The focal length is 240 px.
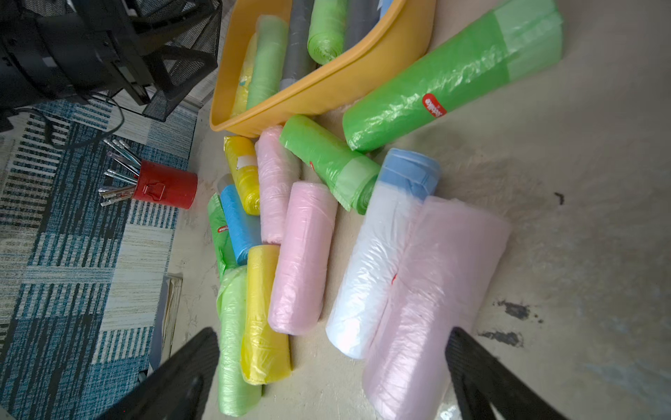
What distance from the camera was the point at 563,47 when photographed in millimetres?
152

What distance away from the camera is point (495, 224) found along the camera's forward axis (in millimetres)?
131

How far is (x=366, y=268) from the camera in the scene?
0.573 feet

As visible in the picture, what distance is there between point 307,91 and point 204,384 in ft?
0.751

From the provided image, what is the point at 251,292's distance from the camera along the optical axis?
0.269 meters

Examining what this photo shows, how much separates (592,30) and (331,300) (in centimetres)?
26.9

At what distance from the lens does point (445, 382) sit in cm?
14.2

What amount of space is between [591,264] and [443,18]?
209 mm

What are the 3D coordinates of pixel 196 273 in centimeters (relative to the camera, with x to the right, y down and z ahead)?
(-28.4, 12.9, 49.8)

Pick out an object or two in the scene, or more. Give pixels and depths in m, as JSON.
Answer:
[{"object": "counter", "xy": [581, 254], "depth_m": 0.132}]

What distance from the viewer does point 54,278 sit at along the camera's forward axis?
54.3 cm

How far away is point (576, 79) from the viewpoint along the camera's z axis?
0.149 metres

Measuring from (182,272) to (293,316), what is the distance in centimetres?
47.1

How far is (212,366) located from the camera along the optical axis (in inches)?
3.60

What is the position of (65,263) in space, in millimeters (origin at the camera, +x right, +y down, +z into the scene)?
(-629, 121, 557)

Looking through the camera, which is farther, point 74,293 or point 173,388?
point 74,293

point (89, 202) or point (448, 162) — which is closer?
point (448, 162)
